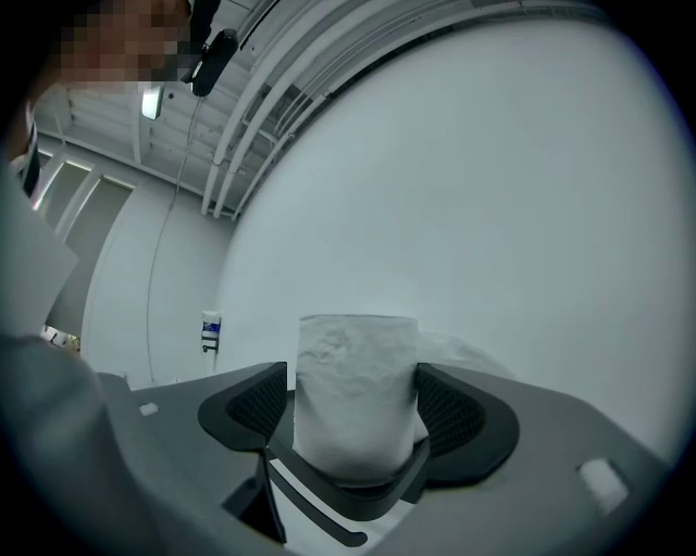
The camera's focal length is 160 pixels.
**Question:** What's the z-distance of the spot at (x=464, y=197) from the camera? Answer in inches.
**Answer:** 4.5 inches.

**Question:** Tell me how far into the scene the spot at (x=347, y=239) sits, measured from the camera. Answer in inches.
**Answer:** 8.1 inches.

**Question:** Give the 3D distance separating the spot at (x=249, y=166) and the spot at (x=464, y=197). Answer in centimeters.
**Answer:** 179.6 centimeters.

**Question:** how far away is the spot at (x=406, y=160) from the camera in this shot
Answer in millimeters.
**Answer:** 164 millimeters.

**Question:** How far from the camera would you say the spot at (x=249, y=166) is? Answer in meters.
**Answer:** 1.214 meters.

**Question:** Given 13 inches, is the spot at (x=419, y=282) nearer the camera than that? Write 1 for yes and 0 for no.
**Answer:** 1

